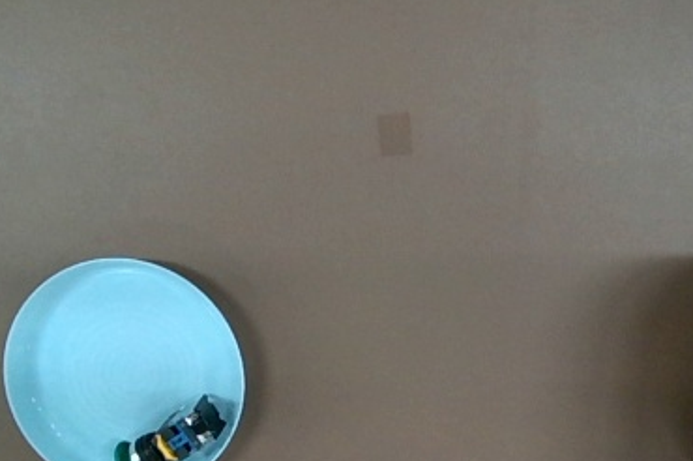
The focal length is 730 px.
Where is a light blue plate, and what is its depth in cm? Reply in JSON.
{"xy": [115, 347], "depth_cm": 56.1}
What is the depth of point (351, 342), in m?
0.56
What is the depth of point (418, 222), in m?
0.54
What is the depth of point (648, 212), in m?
0.53
